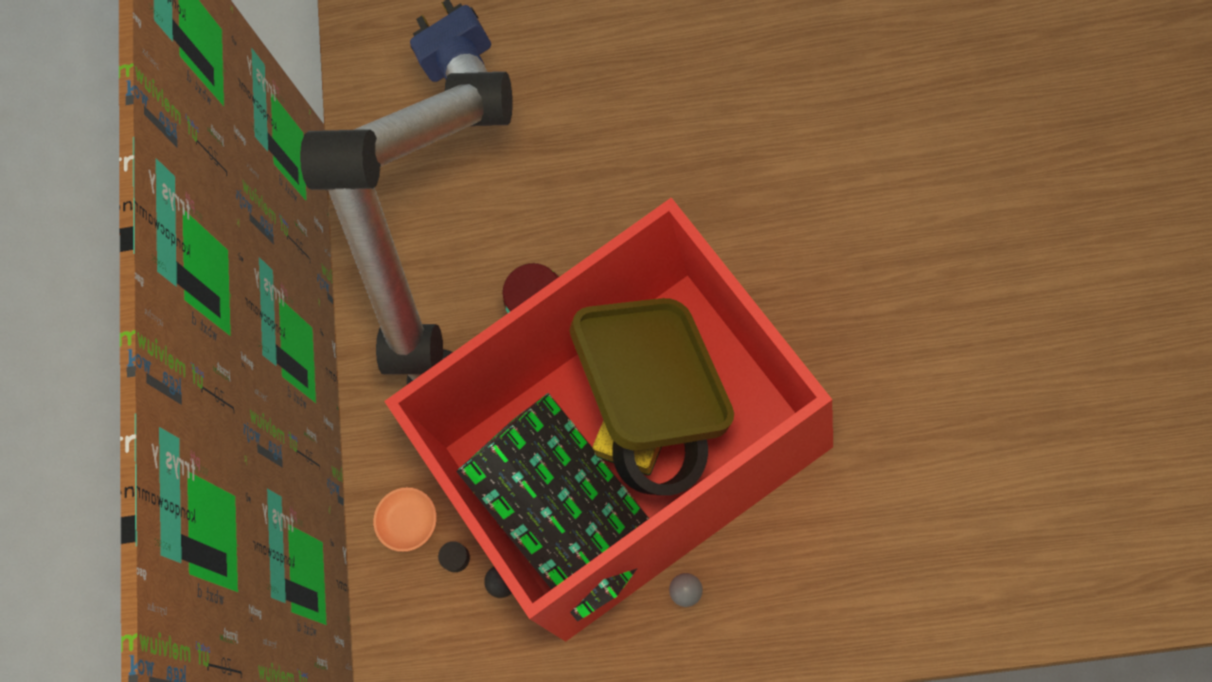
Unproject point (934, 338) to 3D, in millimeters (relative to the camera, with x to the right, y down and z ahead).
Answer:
(404, -3, 1838)

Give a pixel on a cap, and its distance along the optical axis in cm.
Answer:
(454, 556), 182.7 cm

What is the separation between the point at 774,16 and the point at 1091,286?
0.55 meters

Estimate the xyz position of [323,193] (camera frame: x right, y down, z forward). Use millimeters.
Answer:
(-523, -272, 2763)

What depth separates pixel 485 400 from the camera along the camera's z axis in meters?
1.83

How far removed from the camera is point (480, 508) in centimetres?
177.3

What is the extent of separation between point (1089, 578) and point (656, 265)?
624mm

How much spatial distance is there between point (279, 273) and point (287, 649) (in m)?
0.61

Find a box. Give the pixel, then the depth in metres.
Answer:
[554,497], 1.663 metres

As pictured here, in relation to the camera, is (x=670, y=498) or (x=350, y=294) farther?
(x=350, y=294)

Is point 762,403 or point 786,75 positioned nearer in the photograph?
point 762,403

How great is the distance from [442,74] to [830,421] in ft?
2.04

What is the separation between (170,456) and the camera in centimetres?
190.5

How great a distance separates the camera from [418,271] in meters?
1.97

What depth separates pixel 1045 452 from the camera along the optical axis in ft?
5.83

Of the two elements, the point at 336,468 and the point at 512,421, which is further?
the point at 336,468

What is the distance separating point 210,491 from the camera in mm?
2018

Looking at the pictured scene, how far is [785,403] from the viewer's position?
1.84 metres

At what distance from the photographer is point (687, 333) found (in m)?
1.76
